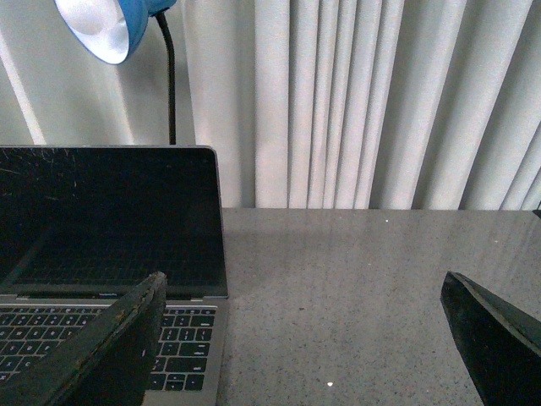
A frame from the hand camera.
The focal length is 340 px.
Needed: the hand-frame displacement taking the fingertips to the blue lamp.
0.180 m to the left, then 0.057 m up, then 0.325 m forward

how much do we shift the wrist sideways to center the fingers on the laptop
0.195 m to the left

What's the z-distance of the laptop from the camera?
About 0.358 m

